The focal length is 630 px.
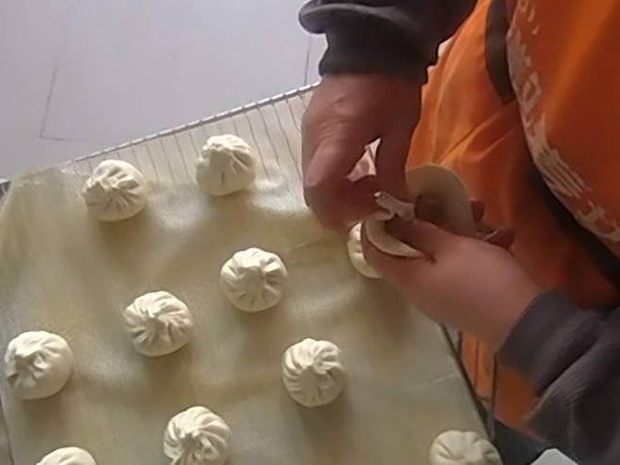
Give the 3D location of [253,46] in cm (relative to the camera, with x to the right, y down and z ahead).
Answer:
(-15.5, -51.6, 174.5)

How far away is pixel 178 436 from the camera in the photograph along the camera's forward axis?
0.489m

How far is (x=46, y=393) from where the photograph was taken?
51.6cm

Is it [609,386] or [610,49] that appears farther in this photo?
[609,386]

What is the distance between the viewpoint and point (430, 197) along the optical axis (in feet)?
1.442

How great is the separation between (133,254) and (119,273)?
0.069ft

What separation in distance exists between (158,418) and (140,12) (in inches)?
51.28

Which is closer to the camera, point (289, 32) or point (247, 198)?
point (247, 198)

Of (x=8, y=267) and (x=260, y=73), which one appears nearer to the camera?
(x=8, y=267)

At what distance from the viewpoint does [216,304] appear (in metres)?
0.549

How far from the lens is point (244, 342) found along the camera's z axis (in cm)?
54.2

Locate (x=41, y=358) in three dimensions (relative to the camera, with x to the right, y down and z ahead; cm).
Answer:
(-21.6, 10.1, 50.2)

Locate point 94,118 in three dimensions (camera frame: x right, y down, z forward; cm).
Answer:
(-54.7, -29.0, 158.5)

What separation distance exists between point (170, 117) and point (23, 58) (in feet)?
1.267

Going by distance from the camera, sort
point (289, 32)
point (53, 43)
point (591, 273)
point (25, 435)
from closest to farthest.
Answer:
point (591, 273), point (25, 435), point (53, 43), point (289, 32)

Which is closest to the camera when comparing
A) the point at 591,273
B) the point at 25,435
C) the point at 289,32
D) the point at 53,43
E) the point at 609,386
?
the point at 609,386

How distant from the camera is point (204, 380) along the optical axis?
534 mm

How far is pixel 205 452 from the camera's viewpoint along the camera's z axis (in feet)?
1.597

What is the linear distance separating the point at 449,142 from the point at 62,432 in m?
0.412

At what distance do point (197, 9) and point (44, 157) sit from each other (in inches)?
21.56

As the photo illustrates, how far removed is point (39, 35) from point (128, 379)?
1262 mm

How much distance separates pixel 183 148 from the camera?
602 millimetres

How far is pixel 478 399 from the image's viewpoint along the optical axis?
543mm
